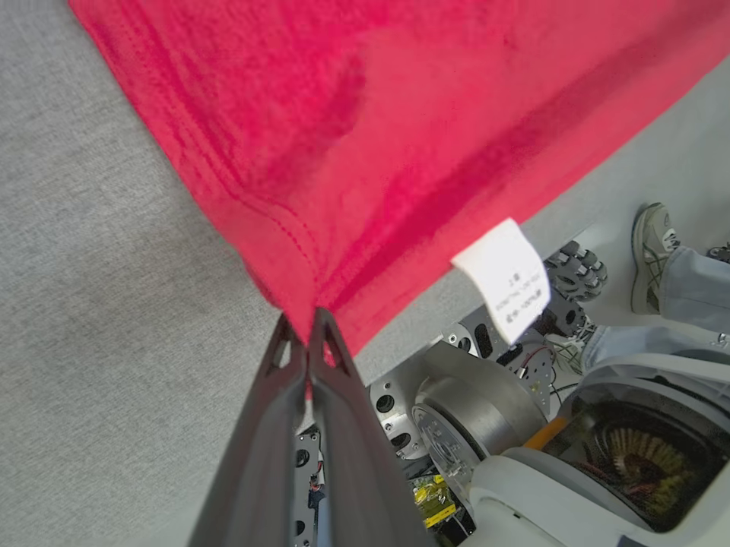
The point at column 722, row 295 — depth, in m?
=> about 0.757 metres
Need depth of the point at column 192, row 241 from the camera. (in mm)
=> about 147 millimetres
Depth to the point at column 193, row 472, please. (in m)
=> about 0.178 metres
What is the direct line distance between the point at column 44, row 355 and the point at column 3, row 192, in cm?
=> about 6.4 centimetres
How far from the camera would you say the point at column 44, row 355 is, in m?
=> about 0.130 metres
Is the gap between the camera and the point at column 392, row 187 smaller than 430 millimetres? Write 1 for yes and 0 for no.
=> 1
